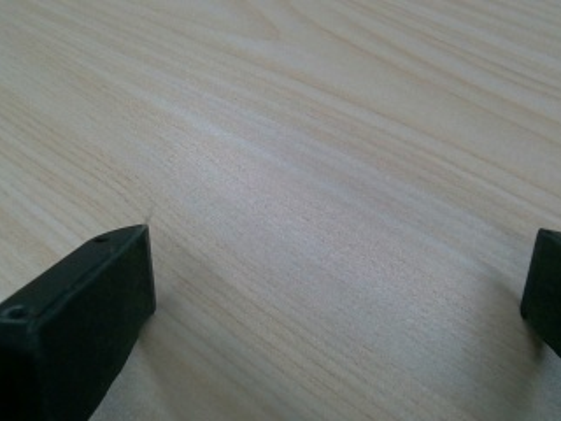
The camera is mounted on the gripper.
Query: What's the camera's distance to the spot at pixel (489, 109)? A rough figure will do.
Result: 0.12 metres
Query: In this picture, how far from the camera is the spot at pixel (430, 139)? A rough figure will do.
Result: 0.12 metres
Query: Please report the distance between the lens and the spot at pixel (395, 160). A rough figure will do.
Result: 0.12 metres
Query: Give me the depth of the spot at pixel (16, 202). A rough figure will do.
Result: 0.11 metres
Query: What depth would a depth sensor at the camera report for the spot at pixel (130, 262)? A rough figure will do.
Result: 0.08 metres
Query: How much is the distance from the spot at pixel (130, 262) to the spot at pixel (395, 160)? A rough figure will do.
Result: 0.08 metres
Query: distance camera the spot at pixel (14, 276)
A rough figure will do.
Result: 0.10 metres
